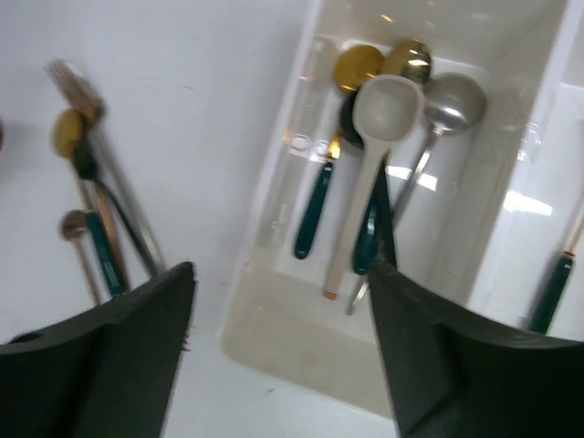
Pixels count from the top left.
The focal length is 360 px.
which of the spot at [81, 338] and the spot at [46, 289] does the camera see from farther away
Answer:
The spot at [46, 289]
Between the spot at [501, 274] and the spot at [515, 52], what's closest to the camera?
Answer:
The spot at [515, 52]
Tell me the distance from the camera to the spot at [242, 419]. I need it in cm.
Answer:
About 32.4 centimetres
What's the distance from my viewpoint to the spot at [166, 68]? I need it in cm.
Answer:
About 32.5 centimetres
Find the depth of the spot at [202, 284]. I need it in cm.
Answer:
About 32.5 centimetres
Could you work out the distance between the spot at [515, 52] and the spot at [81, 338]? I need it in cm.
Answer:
About 28.7 centimetres
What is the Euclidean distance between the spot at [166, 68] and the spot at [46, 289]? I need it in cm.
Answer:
About 24.1 centimetres
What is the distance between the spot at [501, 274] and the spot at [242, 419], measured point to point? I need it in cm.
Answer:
About 25.6 centimetres
